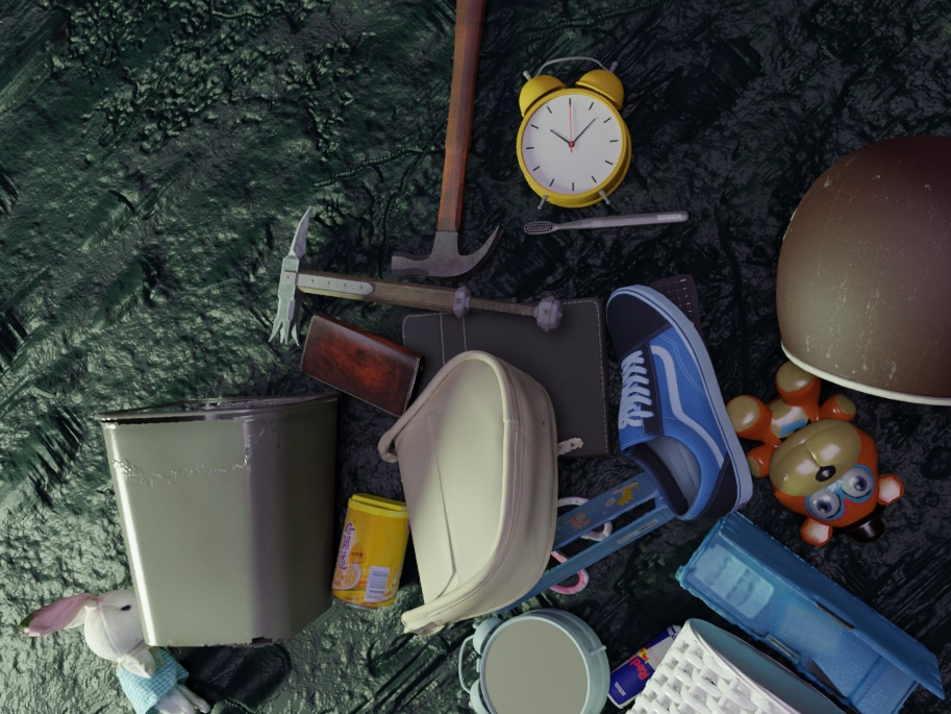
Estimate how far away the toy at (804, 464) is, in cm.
88.2
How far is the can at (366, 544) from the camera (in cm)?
96.6
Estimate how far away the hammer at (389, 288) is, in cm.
96.2
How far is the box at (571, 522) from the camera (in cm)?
91.9
